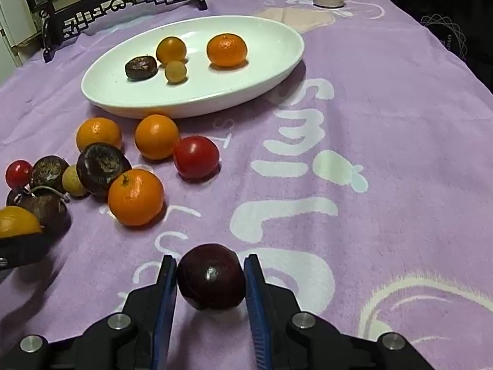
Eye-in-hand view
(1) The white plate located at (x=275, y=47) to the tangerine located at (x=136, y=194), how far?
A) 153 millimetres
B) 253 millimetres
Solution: B
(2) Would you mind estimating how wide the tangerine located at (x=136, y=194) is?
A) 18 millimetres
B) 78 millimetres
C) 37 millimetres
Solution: C
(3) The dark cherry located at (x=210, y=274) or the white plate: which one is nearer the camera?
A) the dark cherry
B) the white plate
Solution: A
